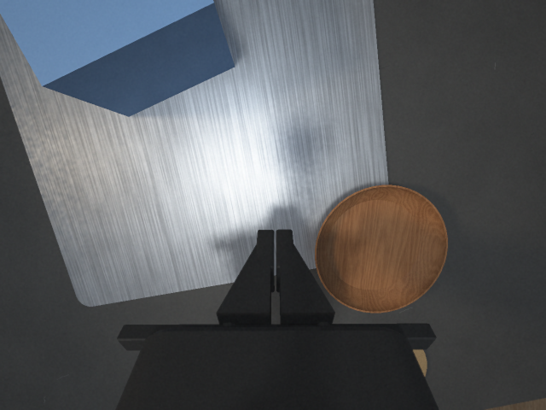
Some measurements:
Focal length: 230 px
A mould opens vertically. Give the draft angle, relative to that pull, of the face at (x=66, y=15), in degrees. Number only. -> 90
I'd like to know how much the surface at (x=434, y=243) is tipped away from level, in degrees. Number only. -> 46
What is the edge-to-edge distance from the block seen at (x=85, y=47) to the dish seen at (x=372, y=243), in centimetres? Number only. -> 13.0
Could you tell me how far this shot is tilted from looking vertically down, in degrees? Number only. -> 10
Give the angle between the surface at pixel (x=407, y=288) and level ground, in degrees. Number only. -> 43
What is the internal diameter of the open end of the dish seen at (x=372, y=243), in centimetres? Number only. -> 10.5
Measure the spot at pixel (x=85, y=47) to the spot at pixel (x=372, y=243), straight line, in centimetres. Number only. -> 22.2
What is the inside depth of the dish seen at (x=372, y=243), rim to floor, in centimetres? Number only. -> 1.3
